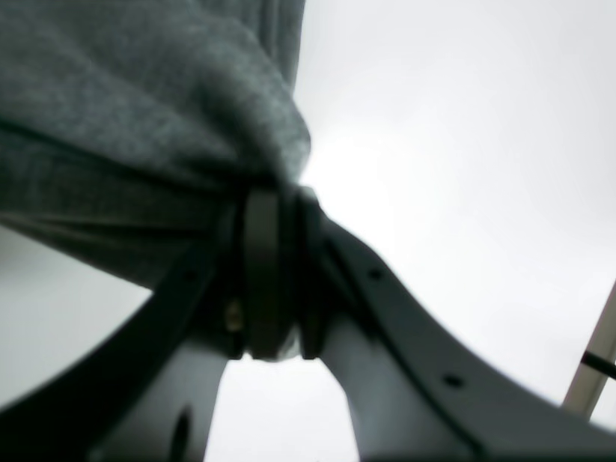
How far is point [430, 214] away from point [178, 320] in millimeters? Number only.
209
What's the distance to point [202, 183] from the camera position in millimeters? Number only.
112
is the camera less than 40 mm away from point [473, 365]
no
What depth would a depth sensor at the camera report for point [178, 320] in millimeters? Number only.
69
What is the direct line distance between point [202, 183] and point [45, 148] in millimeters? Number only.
40
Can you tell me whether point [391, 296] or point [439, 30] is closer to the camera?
point [391, 296]
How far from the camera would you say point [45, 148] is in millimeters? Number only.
100
